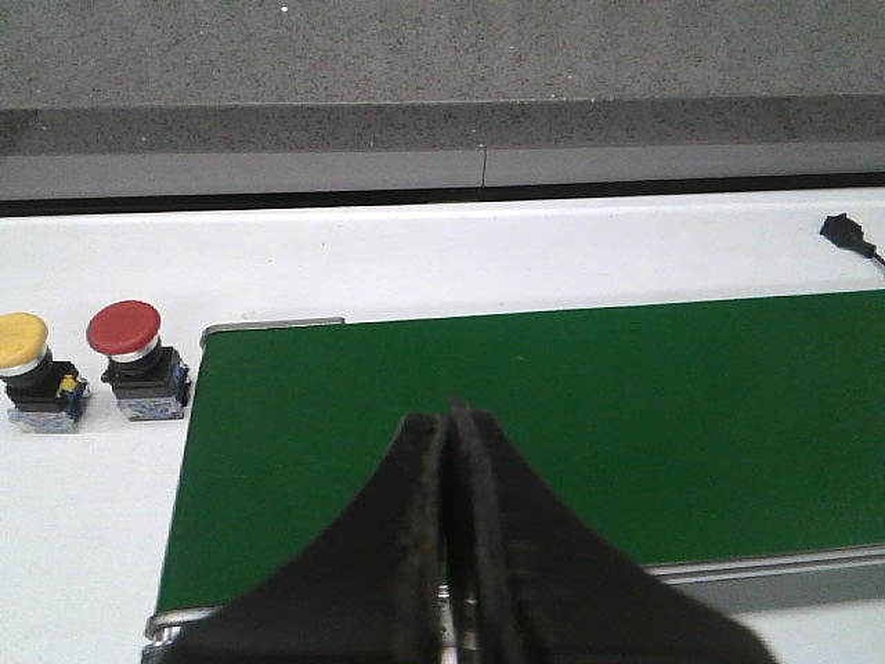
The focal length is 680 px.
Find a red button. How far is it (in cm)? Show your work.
Location: (125, 325)
Endpoints: (89, 327), (158, 327)
Apparent size = 158 - 89 = 69 px
True size ~ 3.6 cm
Depth = focal length * true size / apparent size = 680 * 3.6 / 69 = 35.5 cm
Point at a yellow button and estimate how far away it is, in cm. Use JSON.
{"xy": [22, 331], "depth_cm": 36.8}
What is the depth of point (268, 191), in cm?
55.8
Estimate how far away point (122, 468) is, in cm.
39.4
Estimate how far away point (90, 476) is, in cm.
39.0
